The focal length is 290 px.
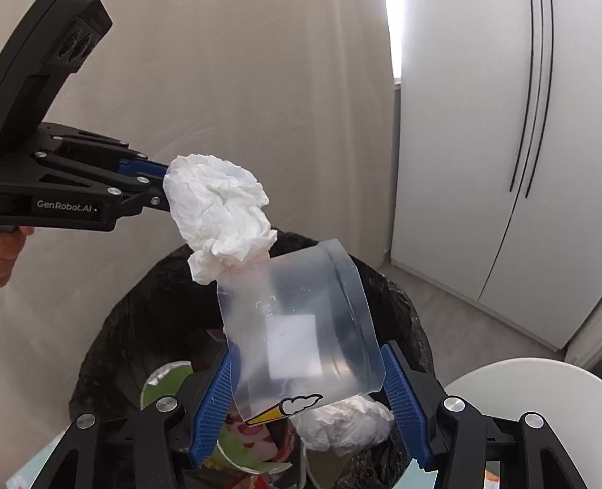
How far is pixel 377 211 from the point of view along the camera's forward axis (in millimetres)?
1181

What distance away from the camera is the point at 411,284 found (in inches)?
53.51

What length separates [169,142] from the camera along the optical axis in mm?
475

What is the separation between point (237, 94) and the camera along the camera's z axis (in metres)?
0.532

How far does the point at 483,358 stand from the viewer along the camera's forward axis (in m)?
0.982

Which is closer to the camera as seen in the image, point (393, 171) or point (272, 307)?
point (272, 307)

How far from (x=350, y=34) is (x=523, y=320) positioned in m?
1.279

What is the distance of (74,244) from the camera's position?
0.400 m

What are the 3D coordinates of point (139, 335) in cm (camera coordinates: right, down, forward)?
(-14.2, 7.6, 21.9)

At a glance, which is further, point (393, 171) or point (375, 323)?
point (393, 171)

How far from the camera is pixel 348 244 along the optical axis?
1.075 meters

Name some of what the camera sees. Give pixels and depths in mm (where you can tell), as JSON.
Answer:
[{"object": "green cup", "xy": [165, 382], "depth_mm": 211}, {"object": "white round stool", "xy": [569, 429]}, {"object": "tissue", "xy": [217, 210], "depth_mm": 141}, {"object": "bag", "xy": [126, 339], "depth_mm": 206}, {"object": "clear plastic container", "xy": [303, 329]}]

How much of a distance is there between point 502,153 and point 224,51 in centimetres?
87.7

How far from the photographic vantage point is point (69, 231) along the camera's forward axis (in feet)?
1.271

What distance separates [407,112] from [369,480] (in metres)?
1.128

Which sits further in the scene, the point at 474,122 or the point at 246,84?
the point at 474,122

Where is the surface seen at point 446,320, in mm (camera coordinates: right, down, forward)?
(655, 329, 1166)

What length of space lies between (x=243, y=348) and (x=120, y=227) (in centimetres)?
47.6
